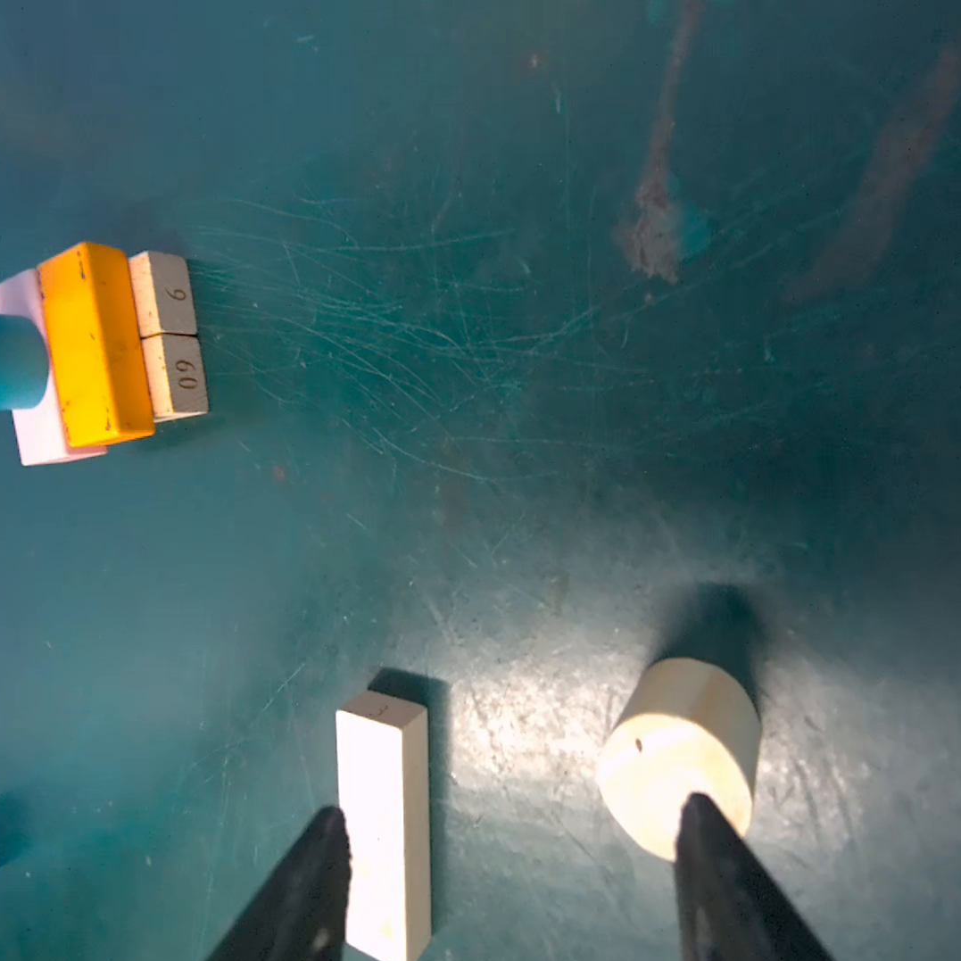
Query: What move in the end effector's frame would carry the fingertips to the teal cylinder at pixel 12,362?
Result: left by 15.6 cm, then up by 3.4 cm, then forward by 13.1 cm
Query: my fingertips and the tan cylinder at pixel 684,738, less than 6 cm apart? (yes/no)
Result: yes
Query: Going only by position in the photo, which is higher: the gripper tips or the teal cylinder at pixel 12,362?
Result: the teal cylinder at pixel 12,362
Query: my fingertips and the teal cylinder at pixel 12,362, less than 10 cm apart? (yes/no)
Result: no
